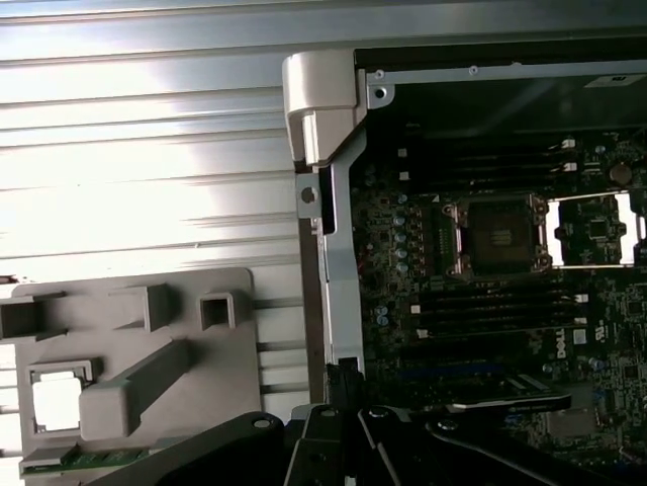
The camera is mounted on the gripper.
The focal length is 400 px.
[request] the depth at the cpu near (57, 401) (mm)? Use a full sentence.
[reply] The z-distance from the camera to the cpu near (57, 401) is 346 millimetres.
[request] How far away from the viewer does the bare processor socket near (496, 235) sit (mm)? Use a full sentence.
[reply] The bare processor socket near (496, 235) sits 358 millimetres from the camera.
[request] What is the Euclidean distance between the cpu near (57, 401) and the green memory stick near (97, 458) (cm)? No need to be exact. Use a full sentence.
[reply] The green memory stick near (97, 458) lies at a distance from the cpu near (57, 401) of about 6 centimetres.
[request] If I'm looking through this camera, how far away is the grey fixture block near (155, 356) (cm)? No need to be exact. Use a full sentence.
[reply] The range from the camera to the grey fixture block near (155, 356) is 30 centimetres.
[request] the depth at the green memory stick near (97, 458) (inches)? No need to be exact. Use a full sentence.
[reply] The green memory stick near (97, 458) sits 14 inches from the camera.
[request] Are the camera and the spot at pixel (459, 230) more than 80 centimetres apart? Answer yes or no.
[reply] No.
